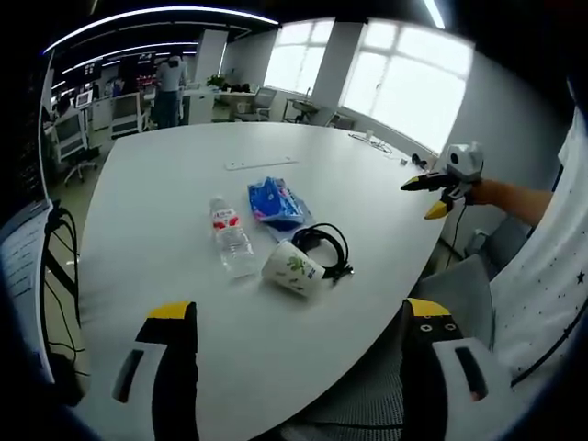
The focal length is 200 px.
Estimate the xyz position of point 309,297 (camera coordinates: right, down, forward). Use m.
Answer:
(0.017, 0.129, 0.299)

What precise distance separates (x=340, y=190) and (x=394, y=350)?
0.498 m

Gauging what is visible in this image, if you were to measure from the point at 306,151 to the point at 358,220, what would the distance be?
1.577 feet

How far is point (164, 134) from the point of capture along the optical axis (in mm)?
701

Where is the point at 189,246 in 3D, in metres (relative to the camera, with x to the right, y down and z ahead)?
(-0.200, 0.052, 0.311)

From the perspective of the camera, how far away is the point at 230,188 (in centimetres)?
48.0

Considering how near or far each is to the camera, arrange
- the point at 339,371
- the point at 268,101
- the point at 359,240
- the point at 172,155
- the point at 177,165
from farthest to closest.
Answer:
the point at 268,101 > the point at 172,155 > the point at 177,165 > the point at 359,240 > the point at 339,371

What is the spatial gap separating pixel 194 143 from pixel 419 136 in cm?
252.3

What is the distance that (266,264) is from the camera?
0.897ft

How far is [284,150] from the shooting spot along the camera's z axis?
0.799 m

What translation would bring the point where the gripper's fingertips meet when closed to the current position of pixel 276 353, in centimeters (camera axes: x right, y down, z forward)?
(-2.8, 13.2, 9.0)

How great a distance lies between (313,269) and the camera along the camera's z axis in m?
0.279

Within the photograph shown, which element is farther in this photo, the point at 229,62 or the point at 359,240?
the point at 229,62

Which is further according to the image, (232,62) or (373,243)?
(232,62)

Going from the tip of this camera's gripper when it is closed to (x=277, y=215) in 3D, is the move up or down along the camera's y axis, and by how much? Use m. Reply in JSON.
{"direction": "up", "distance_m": 0.056}

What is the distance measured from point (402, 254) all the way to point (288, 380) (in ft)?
1.311

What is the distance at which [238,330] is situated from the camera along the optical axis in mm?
227

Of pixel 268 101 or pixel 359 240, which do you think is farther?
pixel 268 101

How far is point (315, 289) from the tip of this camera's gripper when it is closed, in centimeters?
20.4

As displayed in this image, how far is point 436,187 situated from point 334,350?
0.393 meters

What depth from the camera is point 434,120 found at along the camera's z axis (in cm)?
176.9

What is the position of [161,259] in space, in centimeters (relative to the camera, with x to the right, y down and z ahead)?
(-24.0, 7.2, 27.0)

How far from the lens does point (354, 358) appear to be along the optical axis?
0.224 meters

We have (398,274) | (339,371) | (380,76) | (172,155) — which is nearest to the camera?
(339,371)

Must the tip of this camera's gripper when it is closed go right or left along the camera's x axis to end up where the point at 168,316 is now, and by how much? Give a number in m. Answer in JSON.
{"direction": "left", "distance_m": 0.063}

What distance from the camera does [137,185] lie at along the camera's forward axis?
392 mm

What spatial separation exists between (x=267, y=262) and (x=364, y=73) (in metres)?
3.173
